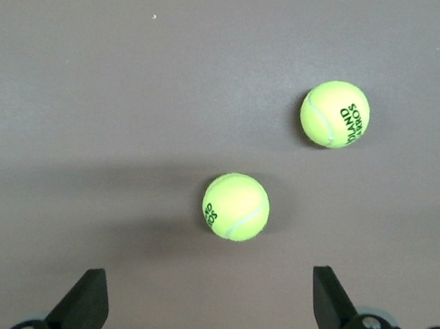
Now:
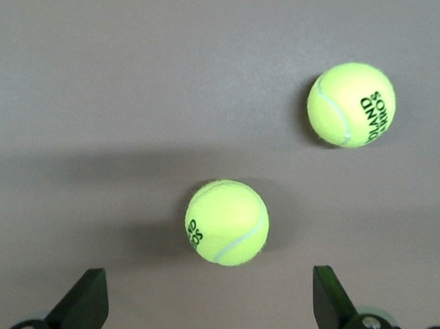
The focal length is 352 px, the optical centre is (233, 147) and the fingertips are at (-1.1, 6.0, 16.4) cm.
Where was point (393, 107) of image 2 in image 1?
[367, 116]
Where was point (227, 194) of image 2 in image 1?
[236, 183]
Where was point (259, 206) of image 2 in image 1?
[262, 193]
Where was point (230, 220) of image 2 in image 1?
[239, 203]
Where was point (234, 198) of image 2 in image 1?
[242, 186]
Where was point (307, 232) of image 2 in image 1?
[300, 217]
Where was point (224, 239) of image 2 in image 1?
[234, 218]
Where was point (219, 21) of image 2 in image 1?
[230, 46]
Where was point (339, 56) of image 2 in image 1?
[327, 74]
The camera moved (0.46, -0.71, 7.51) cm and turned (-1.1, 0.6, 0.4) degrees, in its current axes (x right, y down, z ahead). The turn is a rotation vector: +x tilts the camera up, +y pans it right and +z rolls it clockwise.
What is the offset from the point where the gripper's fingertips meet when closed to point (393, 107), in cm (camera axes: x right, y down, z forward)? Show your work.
Same point in image 1: (367, 116)
Lens distortion: small
Without the rotation = (367, 116) rotated by (1.1, -0.6, -0.4) degrees = (363, 108)
Parallax in x = 363 - 393 = -30 px
Pixels from centre = 363 - 233 = 130 px
Depth = (focal length * move right - pixels from centre * move ahead) / parallax = (352 * 0.46 - 130 * 7.51) / (-30) = (161.92 - 976.3) / (-30) = -814.38 / (-30) = 27.1 cm
Right of the camera = (x - centre x) * depth / focal length = (393 - 233) * 27.1 / 352 = 12.3 cm
Down from the camera = (y - centre y) * depth / focal length = (107 - 147) * 27.1 / 352 = -3.1 cm
From the fingertips = (right, down, depth) - fingertips = (12.3, -3.1, 27.1) - (-1.1, 6.0, 16.4) = (13.4, -9.1, 10.7) cm
Would the fingertips close on that exact spot? no
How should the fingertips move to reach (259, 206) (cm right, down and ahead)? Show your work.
Same point in image 1: (262, 193)
Lens distortion: small
Without the rotation = (262, 193) rotated by (1.1, -0.6, -0.4) degrees = (259, 186)
Parallax in y = 186 - 206 = -20 px
Pixels from centre = 186 - 147 = 39 px
Depth = (focal length * move down - pixels from centre * move ahead) / parallax = (352 * (-0.71) - 39 * 7.51) / (-20) = (-249.92 - 292.89) / (-20) = -542.81 / (-20) = 27.1 cm
Right of the camera = (x - centre x) * depth / focal length = (259 - 233) * 27.1 / 352 = 2.0 cm
Down from the camera = (y - centre y) * depth / focal length = (206 - 147) * 27.1 / 352 = 4.5 cm
From the fingertips = (right, down, depth) - fingertips = (2.0, 4.5, 27.1) - (-1.1, 6.0, 16.4) = (3.1, -1.5, 10.7) cm
Would the fingertips close on that exact spot? no
